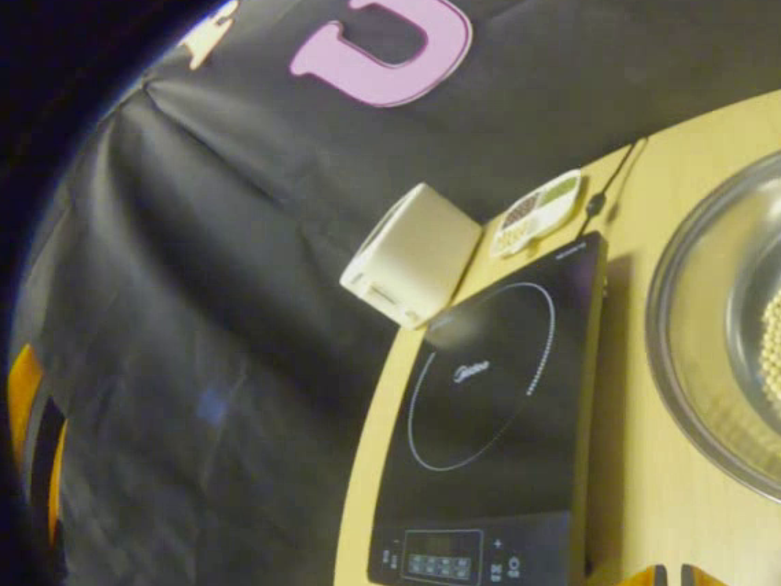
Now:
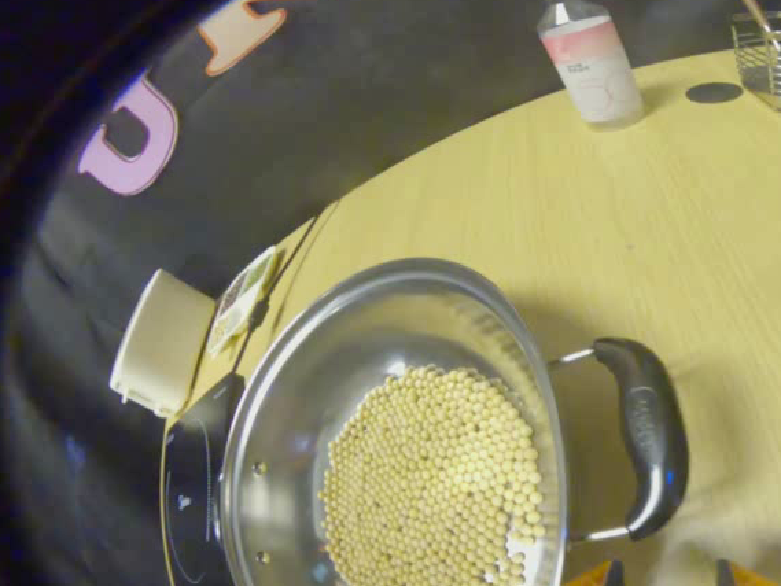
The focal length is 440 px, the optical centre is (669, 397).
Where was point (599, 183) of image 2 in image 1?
out of view
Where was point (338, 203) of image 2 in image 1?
[656, 136]
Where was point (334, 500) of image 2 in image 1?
[777, 322]
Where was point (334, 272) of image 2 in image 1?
[691, 175]
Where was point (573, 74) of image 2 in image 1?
out of view
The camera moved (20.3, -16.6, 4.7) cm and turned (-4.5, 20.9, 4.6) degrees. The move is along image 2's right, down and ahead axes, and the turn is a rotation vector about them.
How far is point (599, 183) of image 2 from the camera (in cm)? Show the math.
Same point in image 1: out of view, so can't triangulate
Estimated depth ≈ 30.5 cm
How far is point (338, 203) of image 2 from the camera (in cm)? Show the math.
Same point in image 1: (656, 136)
Lens distortion: too large to triangulate
Estimated depth ≈ 42.2 cm
